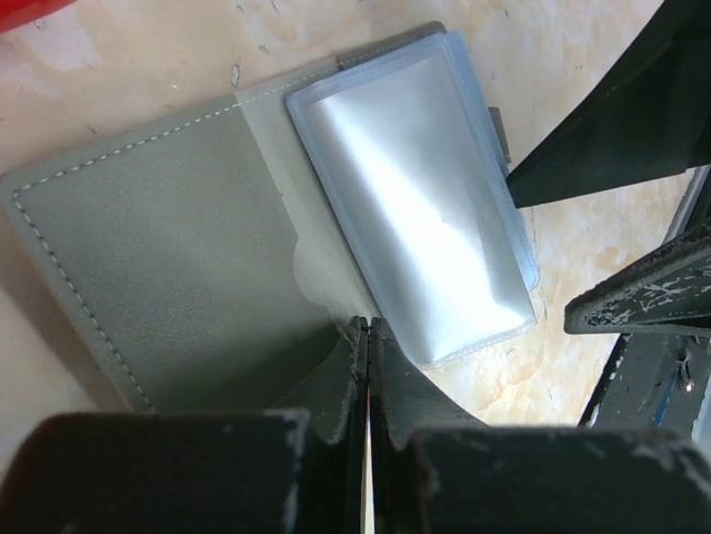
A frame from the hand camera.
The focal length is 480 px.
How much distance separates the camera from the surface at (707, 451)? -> Roughly 34.8 cm.
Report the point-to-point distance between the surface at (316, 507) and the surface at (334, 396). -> It's about 4.3 cm.
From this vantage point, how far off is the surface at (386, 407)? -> Approximately 8.3 cm.
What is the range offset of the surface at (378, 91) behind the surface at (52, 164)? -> The gap is 4.0 cm.
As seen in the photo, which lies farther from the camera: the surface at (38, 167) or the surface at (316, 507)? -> It's the surface at (38, 167).
